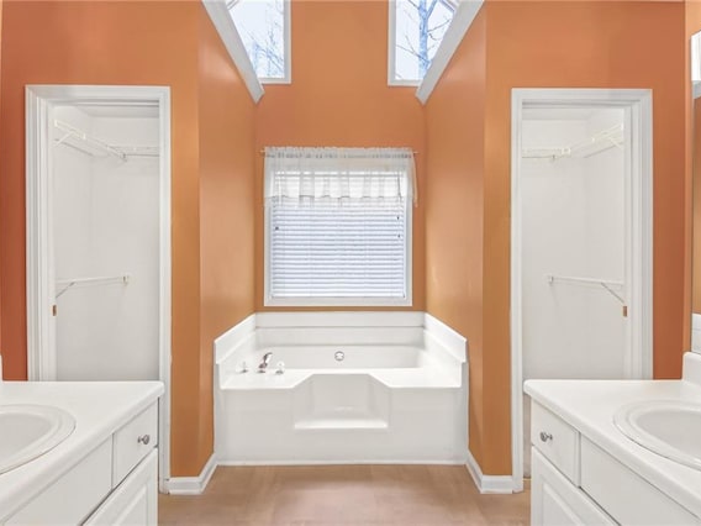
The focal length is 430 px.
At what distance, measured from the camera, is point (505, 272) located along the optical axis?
2.33 m

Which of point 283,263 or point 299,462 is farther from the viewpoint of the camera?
point 283,263

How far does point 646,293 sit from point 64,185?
347 centimetres

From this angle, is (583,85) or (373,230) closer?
(583,85)

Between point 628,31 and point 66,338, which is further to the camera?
point 66,338

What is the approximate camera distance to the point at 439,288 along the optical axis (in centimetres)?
325

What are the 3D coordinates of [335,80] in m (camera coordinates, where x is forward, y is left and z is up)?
(3.69, 0.13, 1.56)

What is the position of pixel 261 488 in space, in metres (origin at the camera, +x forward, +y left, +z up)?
(2.39, 0.50, -1.25)

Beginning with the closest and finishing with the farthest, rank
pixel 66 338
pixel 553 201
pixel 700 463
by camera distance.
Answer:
pixel 700 463
pixel 66 338
pixel 553 201

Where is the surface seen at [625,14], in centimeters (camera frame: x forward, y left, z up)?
(229, -145, 131)

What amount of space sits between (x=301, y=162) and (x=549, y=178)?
1.97 m

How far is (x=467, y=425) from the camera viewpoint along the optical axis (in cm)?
264

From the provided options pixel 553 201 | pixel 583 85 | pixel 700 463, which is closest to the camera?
pixel 700 463

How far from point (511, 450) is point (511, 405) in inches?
9.4

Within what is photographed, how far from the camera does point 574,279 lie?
2.81m

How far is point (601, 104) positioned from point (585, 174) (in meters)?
1.08

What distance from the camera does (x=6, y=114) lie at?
7.15ft

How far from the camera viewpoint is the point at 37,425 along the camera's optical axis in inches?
46.7

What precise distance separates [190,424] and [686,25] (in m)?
2.77

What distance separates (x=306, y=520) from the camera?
210 centimetres

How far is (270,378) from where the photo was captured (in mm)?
2817

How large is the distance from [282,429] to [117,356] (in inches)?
52.9

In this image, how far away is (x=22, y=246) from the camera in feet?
7.08
